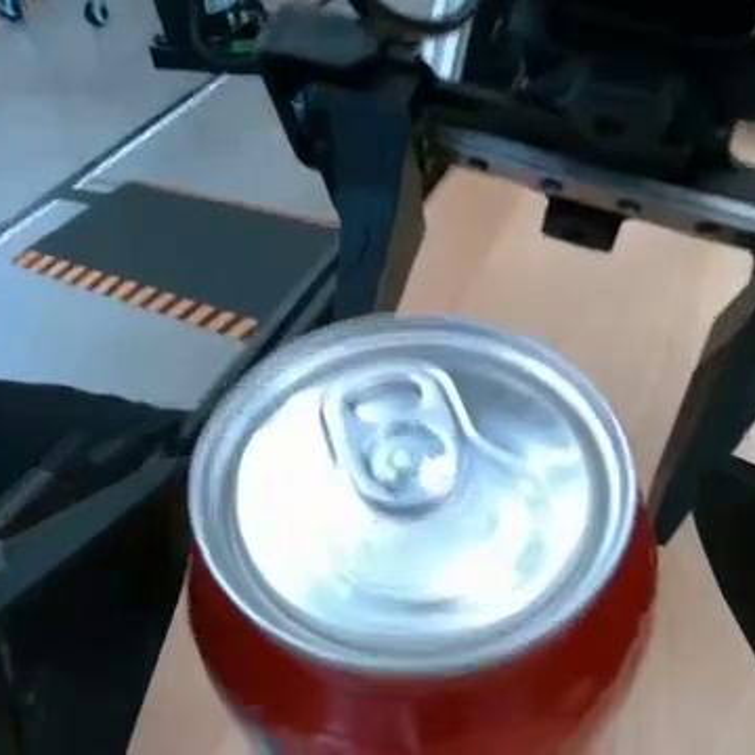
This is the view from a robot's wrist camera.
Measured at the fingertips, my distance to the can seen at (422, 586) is 40 millimeters.
